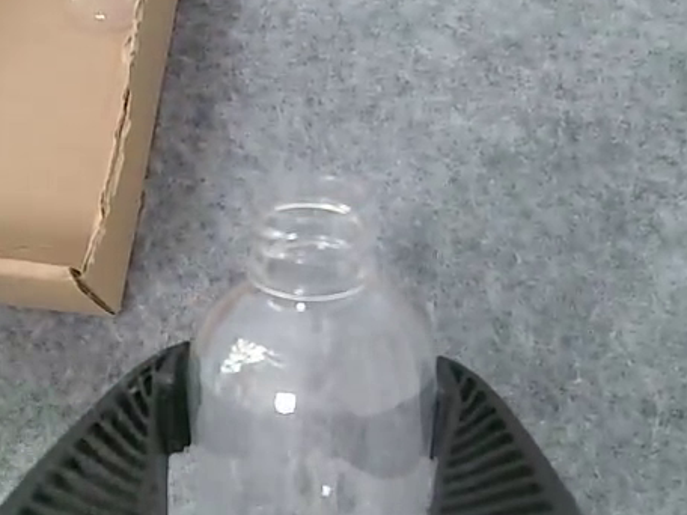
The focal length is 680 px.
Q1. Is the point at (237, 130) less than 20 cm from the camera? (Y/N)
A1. N.

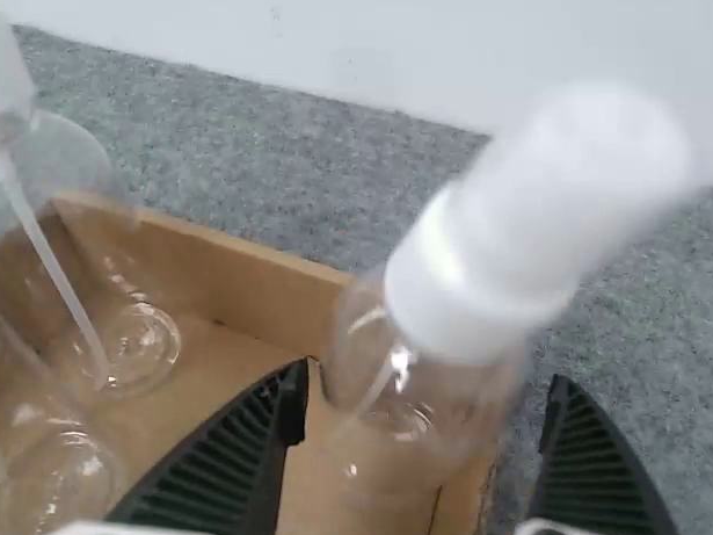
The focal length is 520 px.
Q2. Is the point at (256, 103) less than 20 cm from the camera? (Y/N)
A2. N.

